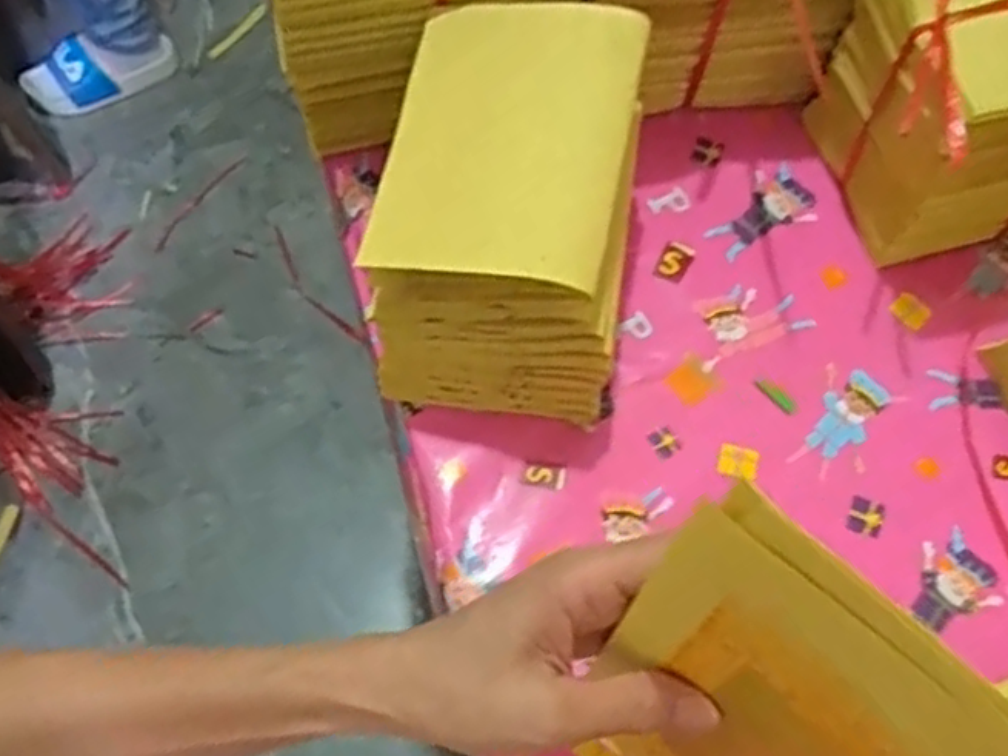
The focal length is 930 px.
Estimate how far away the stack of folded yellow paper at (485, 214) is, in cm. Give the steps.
Edges: (524, 3), (479, 413)
Actual size ≈ 21.5 cm
Size in pixels = √((524 − 479)² + (413 − 3)²) = 412 px
Distance = focal length × actual size / size in pixels = 930 × 21.5 / 412 = 48.5 cm
